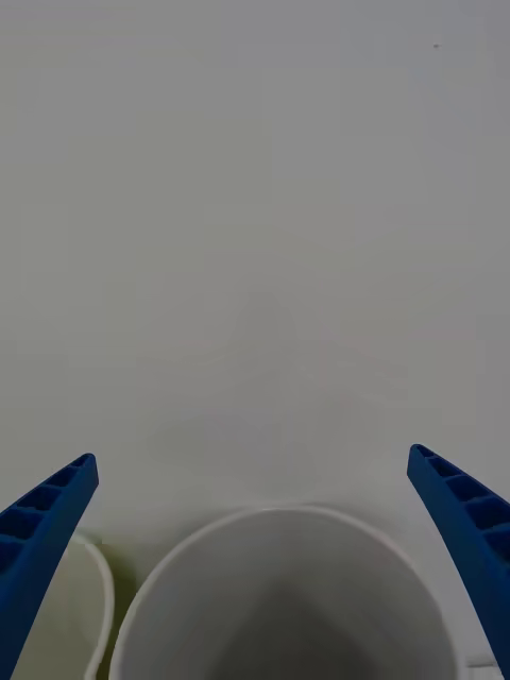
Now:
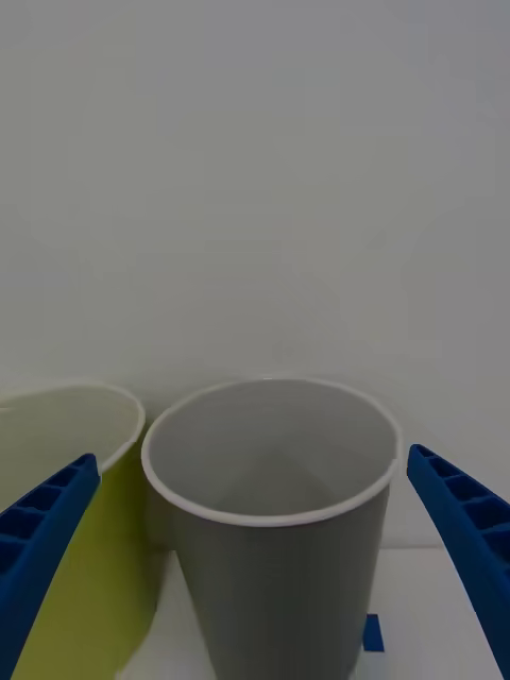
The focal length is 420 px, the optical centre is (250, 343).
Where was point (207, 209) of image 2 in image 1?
[175, 320]
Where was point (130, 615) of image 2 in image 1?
out of view
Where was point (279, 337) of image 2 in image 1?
[279, 461]
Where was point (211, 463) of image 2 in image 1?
[206, 623]
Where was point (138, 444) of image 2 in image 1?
[109, 650]
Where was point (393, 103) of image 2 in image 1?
[416, 176]
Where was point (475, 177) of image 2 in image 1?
out of view
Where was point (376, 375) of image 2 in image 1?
[399, 493]
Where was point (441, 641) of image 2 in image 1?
out of view
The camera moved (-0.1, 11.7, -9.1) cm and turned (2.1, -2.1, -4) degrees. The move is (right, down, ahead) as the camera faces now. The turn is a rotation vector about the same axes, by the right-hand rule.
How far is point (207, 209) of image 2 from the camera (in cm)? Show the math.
Match in image 1: (175, 320)
Lens distortion: small
Without the rotation = (175, 320) rotated by (-2.1, 2.1, 4) degrees = (192, 331)
Disparity in y = 331 - 209 = 122 px
Pixels from centre = 331 - 343 = -12 px
Depth = (focal length * move down - pixels from centre * move ahead) / disparity = (420 * 11.7 - (-12) * (-9.1)) / 122 = (4914 - 109.2) / 122 = 4804.8 / 122 = 39.4 cm
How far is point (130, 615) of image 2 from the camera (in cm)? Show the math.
Match in image 1: out of view, so can't triangulate
Depth ~ 38.5 cm
